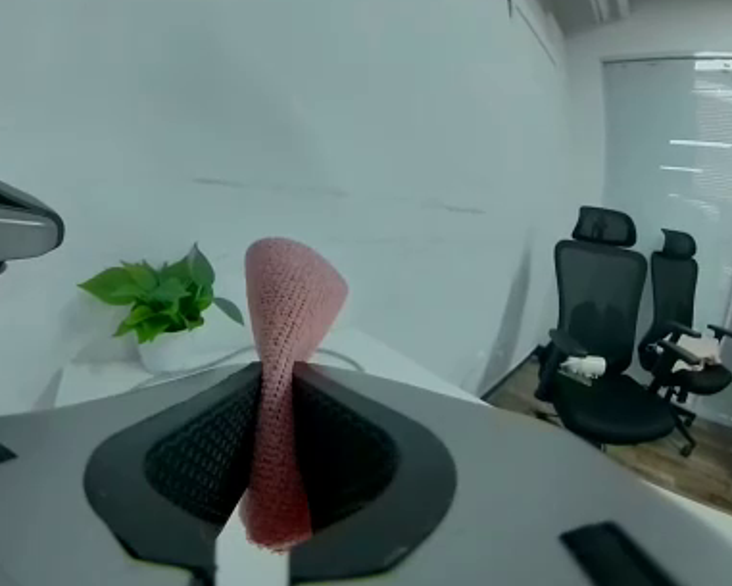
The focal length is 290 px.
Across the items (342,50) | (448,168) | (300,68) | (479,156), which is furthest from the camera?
(479,156)

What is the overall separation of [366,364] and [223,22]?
2.248 ft

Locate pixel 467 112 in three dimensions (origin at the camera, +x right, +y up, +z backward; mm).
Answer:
(369, 572, -850)

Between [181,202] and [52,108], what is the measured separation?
0.825 ft

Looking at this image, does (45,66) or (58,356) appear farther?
(58,356)

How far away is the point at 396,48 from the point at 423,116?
19.5 cm

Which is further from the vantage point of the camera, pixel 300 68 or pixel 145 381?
pixel 300 68

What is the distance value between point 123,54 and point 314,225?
0.468 m

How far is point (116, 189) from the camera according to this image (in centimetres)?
30.5

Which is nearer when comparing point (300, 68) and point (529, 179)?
point (300, 68)

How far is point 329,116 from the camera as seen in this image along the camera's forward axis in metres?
0.514

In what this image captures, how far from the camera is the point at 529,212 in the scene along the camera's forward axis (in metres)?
1.449

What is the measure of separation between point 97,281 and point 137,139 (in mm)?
223

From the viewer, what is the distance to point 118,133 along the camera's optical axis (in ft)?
0.904

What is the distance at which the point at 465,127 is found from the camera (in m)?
0.863

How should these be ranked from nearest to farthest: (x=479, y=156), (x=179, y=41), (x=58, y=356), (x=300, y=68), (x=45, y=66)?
(x=45, y=66), (x=179, y=41), (x=58, y=356), (x=300, y=68), (x=479, y=156)

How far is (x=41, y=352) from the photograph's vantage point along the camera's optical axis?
0.293m

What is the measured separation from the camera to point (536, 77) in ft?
4.071

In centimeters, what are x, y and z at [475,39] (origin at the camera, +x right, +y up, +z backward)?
(45.3, 85.8, -79.4)

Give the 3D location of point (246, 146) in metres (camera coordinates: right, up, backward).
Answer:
(-0.200, 0.249, -0.424)

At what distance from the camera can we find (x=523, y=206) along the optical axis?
4.496 feet

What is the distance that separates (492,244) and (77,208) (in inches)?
52.63

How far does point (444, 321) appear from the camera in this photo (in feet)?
3.599
